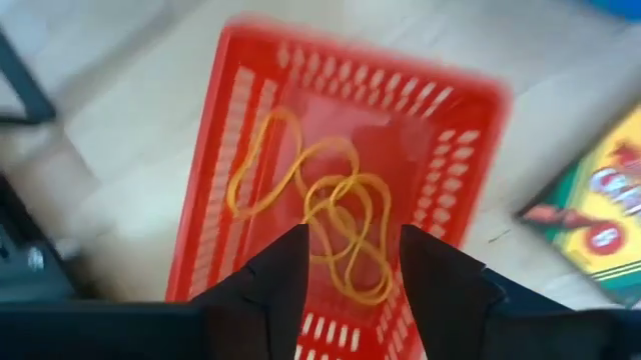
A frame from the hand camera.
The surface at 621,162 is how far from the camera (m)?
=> roughly 0.153 m
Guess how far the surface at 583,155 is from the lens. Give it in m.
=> roughly 0.159 m
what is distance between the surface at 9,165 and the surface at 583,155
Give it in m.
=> roughly 0.348 m
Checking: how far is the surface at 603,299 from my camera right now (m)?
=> roughly 0.173 m
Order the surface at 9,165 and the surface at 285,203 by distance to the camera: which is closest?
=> the surface at 285,203
